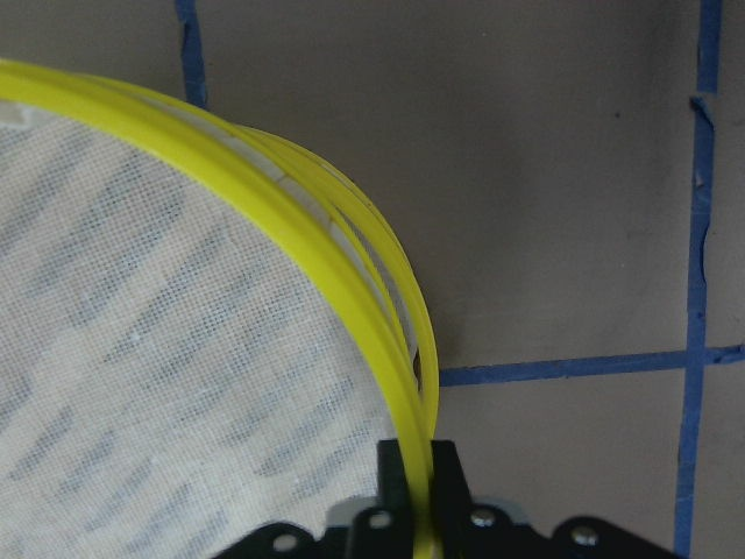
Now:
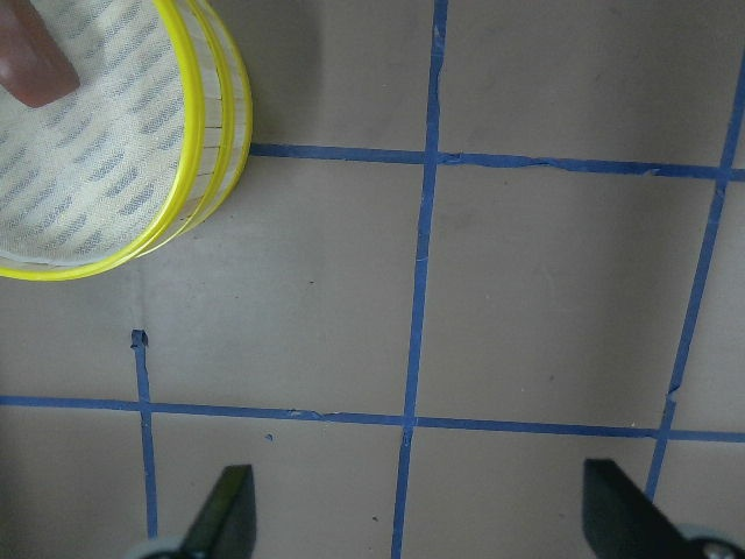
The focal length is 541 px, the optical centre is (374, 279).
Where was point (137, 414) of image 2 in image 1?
out of view
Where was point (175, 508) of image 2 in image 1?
out of view
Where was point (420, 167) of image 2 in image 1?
[681, 371]
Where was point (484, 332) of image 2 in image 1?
out of view
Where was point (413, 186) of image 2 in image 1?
[671, 400]
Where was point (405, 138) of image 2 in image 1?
[657, 334]
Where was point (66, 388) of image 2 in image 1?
out of view
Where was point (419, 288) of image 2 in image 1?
[682, 535]
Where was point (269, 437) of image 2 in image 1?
out of view
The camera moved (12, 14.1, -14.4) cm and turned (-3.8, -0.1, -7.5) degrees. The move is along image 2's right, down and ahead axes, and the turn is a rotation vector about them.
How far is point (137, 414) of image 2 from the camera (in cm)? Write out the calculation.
Match in image 1: out of view, so can't triangulate
Estimated depth ~ 50.3 cm
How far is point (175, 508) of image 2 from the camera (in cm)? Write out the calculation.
Match in image 1: out of view, so can't triangulate
Estimated depth ~ 53.2 cm
